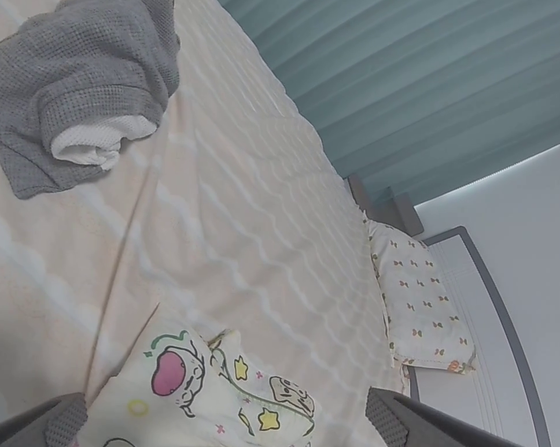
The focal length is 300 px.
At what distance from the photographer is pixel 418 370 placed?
109.8cm

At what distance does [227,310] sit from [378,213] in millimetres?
1666

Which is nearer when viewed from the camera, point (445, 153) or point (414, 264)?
point (414, 264)

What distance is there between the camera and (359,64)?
4.351 feet

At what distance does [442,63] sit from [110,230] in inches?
63.56

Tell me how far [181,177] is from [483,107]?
1709mm

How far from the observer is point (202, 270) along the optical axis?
272 mm

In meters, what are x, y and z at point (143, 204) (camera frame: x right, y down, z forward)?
(-0.116, -0.018, 0.240)

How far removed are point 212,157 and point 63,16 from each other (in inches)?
9.93

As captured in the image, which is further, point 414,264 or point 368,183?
point 368,183

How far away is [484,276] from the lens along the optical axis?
4.097 ft

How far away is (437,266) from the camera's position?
1.390 m

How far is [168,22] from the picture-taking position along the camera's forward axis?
0.888 feet

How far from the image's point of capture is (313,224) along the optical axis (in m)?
0.657

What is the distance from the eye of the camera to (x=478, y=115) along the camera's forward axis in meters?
1.436

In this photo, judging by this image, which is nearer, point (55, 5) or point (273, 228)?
point (55, 5)

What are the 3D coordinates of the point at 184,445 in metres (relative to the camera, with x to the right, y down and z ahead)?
(-0.050, 0.126, 0.137)

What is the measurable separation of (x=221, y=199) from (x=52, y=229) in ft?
0.709

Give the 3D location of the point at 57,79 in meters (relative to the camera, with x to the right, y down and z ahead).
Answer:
(-0.134, -0.094, 0.146)

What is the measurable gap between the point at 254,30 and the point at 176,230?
130.3 cm

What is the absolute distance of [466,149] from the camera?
1575 mm

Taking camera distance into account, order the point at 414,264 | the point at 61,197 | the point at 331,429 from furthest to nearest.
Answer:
the point at 414,264 > the point at 331,429 > the point at 61,197

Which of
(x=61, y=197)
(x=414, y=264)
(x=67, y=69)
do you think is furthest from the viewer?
(x=414, y=264)
